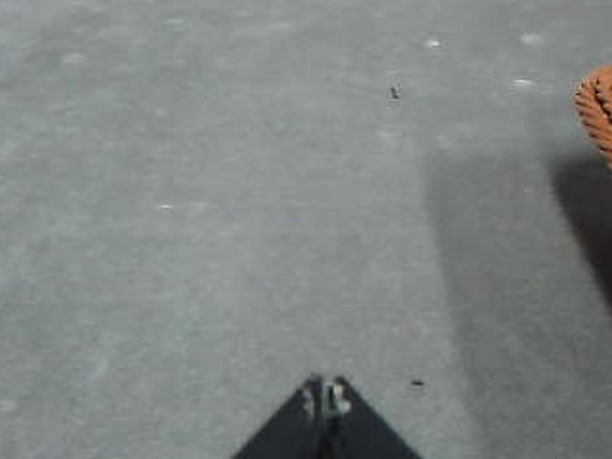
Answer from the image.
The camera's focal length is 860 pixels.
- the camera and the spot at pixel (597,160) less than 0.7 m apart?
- yes
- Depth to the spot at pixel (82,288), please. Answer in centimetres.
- approx. 35.3 cm
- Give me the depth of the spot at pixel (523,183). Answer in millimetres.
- approx. 411 mm
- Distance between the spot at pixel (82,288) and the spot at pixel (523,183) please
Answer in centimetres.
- approx. 20.8 cm
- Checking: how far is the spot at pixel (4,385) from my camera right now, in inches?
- approx. 12.1 in
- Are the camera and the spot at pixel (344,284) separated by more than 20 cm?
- yes
